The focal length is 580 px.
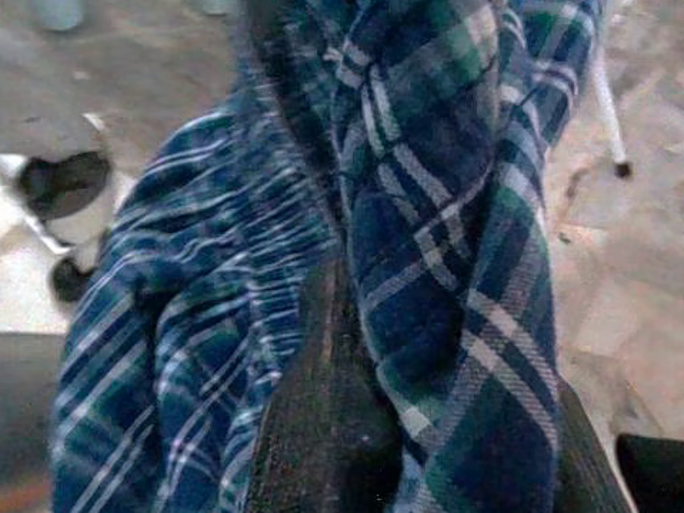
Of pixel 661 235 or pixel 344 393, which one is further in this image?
pixel 661 235

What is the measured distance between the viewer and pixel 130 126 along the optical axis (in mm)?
956

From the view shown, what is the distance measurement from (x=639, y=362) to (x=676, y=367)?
0.075 m

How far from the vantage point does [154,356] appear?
11.8 centimetres

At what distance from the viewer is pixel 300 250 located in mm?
118

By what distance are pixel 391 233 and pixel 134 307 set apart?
8.0 cm

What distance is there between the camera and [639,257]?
1050 millimetres

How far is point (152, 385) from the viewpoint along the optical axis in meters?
0.116

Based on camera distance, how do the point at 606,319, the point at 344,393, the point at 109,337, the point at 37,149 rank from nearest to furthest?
the point at 344,393
the point at 109,337
the point at 37,149
the point at 606,319

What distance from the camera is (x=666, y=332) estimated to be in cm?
101.6

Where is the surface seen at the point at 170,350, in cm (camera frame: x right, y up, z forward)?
(-3.4, -1.9, 11.6)

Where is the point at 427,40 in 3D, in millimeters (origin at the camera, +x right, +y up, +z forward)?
(9, 22, 59)

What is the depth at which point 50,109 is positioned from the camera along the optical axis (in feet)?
1.449

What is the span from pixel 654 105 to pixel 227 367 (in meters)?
1.287

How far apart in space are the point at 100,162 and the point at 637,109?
104.4 centimetres

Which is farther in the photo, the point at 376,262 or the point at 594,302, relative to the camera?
the point at 594,302

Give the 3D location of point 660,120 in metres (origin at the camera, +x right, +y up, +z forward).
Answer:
(0.646, 0.275, 1.156)

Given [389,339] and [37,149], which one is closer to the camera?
[389,339]

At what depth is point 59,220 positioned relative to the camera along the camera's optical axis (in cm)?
56.0

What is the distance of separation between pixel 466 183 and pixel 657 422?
1.086 m

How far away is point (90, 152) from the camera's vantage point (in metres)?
0.523

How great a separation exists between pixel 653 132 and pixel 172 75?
3.037ft

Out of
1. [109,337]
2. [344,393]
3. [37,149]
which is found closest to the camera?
[344,393]
